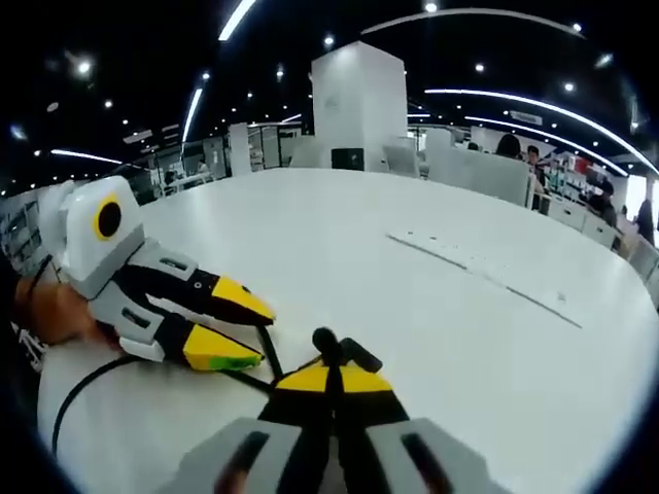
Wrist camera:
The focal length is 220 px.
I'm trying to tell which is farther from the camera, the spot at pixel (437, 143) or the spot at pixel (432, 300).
The spot at pixel (437, 143).

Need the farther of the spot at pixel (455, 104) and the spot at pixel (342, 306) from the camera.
The spot at pixel (455, 104).

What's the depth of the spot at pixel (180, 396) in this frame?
~10 cm.

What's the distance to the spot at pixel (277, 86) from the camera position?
~347 cm.

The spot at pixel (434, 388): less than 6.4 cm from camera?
No.

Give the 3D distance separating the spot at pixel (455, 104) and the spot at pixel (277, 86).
~456 cm.

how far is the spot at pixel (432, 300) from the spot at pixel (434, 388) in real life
~9 cm.

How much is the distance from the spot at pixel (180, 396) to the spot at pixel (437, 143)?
~248 cm.

